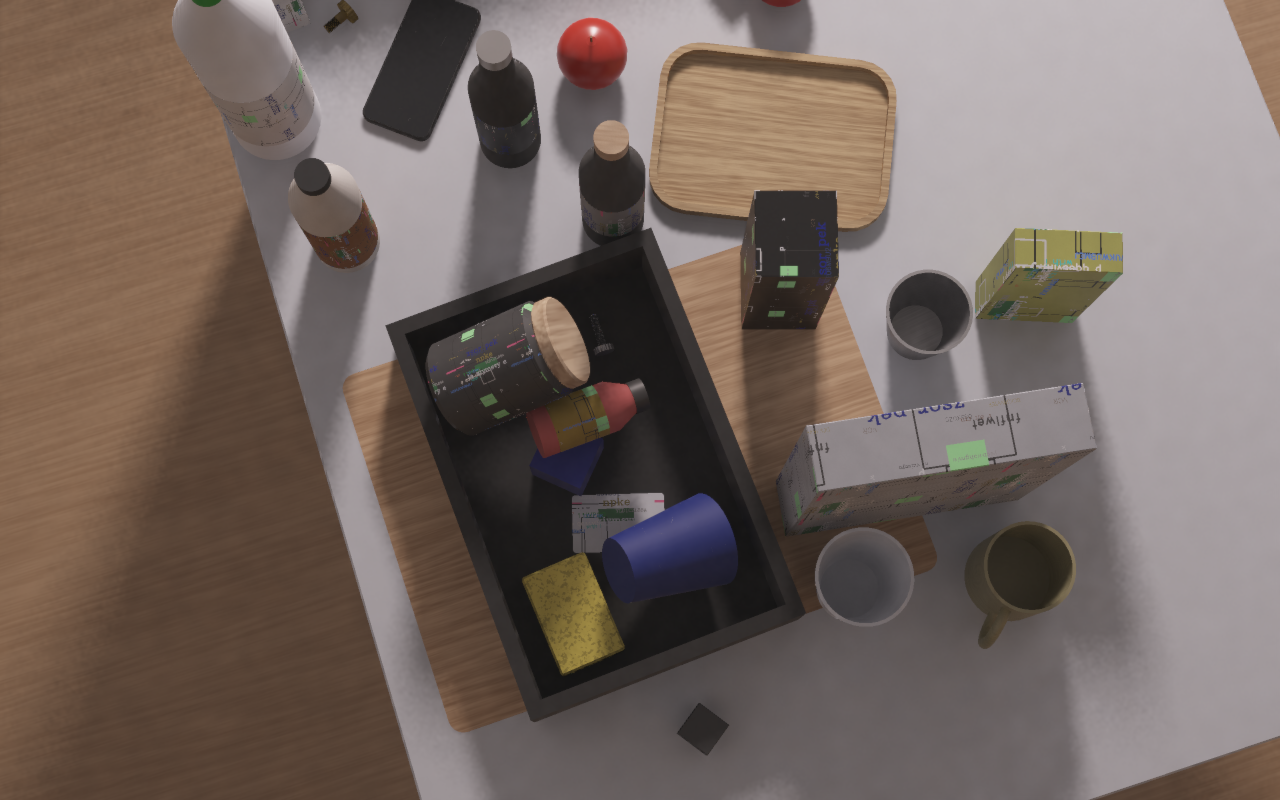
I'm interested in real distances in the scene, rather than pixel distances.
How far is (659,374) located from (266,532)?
0.89 m

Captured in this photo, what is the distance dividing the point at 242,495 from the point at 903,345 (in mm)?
1104

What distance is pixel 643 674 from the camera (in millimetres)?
1568

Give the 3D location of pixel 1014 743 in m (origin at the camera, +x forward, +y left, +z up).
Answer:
(1.633, -0.342, -0.314)

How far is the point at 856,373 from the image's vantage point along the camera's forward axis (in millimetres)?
1699

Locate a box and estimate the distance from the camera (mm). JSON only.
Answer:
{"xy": [932, 459], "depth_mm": 1392}

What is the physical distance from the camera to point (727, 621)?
1649 mm

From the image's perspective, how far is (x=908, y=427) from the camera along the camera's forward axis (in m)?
1.40

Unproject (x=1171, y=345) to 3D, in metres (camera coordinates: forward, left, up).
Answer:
(1.707, -0.508, 0.052)

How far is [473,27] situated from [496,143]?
0.512ft

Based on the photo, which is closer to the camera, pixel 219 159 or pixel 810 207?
pixel 810 207

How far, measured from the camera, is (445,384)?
5.095ft

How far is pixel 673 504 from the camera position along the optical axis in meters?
1.67

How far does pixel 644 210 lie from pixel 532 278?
0.510 feet

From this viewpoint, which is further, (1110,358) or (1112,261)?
(1110,358)

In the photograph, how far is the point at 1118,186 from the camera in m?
1.74

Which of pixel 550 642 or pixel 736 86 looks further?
pixel 736 86

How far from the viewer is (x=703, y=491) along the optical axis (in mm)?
1673
